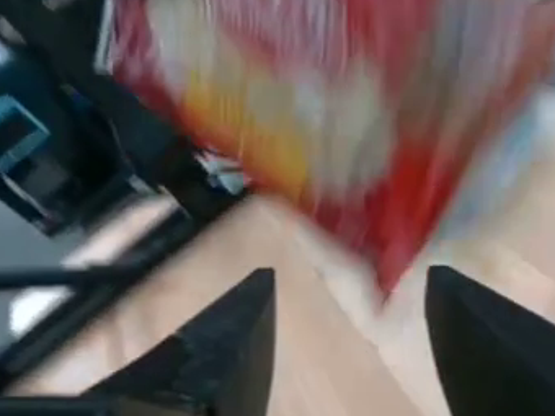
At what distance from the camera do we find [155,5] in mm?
195

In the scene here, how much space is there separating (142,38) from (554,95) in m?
0.449

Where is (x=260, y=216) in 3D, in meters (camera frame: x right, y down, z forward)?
(-0.020, 0.010, 0.643)

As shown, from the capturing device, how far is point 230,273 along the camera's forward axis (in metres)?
0.602

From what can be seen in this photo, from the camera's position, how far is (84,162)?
2597 millimetres

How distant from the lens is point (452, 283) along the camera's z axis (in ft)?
0.308

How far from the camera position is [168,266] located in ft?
2.220

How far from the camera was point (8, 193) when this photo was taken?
8.454 ft

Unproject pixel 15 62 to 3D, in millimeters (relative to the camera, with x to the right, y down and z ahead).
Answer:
(-1118, -622, 2273)

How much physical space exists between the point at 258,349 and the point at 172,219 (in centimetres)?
64.0

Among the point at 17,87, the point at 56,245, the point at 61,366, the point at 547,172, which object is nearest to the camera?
the point at 547,172

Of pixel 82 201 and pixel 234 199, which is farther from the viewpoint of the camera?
pixel 82 201

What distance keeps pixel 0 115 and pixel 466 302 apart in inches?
102.44

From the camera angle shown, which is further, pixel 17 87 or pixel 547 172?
pixel 17 87

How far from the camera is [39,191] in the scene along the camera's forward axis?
2.611 metres

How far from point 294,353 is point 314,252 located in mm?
113

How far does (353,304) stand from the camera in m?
0.480
